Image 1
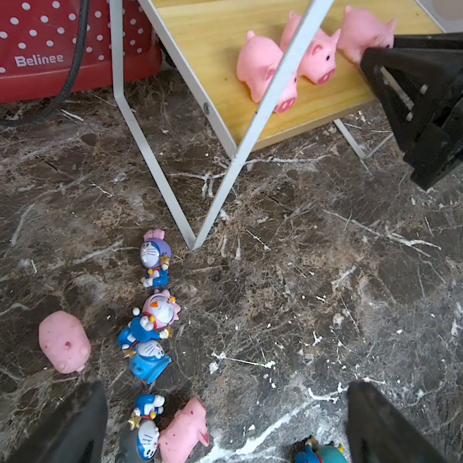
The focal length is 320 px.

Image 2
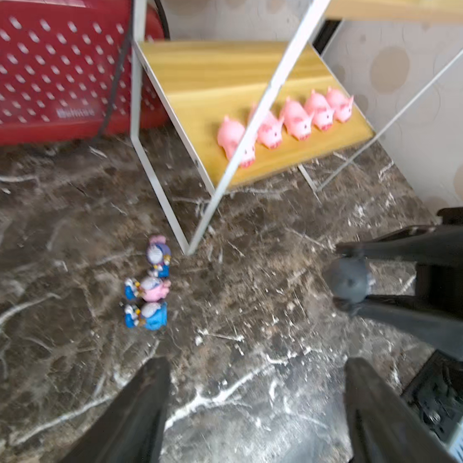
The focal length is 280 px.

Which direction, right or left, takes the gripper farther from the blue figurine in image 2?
Right.
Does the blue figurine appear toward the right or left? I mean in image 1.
Left.
